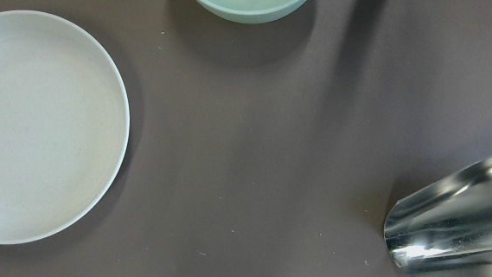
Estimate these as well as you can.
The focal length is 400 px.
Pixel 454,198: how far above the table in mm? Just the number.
17

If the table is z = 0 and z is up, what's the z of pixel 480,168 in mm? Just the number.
19

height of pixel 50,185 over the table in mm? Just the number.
0

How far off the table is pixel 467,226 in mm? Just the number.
16

